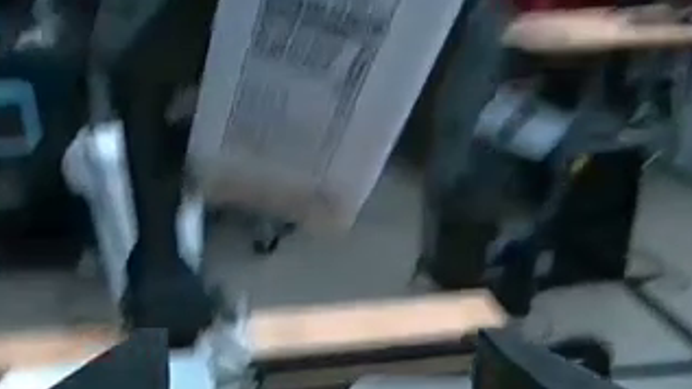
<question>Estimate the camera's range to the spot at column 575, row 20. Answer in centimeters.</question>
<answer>373.9 centimeters</answer>
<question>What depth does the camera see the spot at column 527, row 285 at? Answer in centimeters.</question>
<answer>257.6 centimeters</answer>
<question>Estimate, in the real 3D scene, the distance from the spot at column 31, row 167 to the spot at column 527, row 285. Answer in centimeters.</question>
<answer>195.9 centimeters</answer>
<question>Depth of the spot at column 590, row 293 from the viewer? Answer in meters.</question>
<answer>2.669 meters</answer>
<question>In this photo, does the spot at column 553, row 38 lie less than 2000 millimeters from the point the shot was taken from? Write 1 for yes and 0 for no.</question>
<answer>0</answer>
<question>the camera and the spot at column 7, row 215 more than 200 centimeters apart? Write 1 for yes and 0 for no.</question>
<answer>1</answer>
